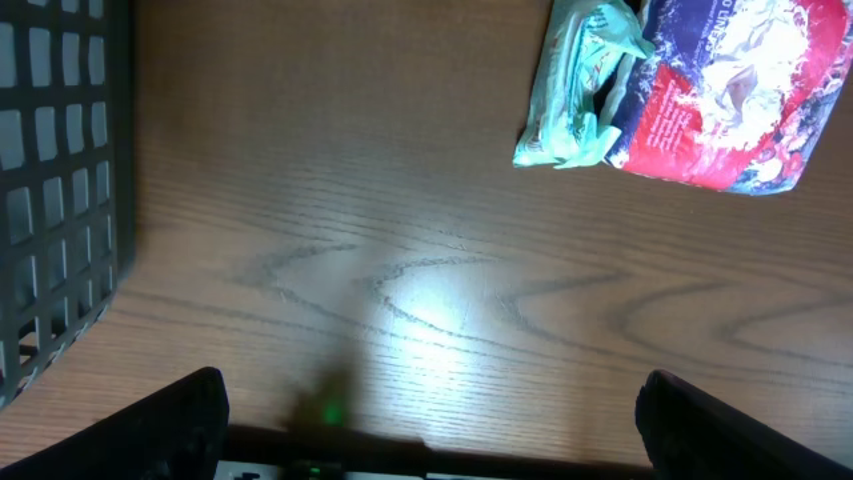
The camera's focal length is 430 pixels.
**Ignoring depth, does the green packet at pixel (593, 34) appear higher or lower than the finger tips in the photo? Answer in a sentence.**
The green packet at pixel (593, 34) is higher in the photo.

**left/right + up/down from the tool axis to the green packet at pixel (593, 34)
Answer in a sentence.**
Move the gripper 9.5 cm to the right and 7.0 cm up.

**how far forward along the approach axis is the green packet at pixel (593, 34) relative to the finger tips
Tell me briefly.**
The green packet at pixel (593, 34): 20.5 cm.

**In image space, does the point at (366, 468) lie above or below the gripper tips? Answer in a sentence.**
The point at (366, 468) appears below the gripper tips in the frame.

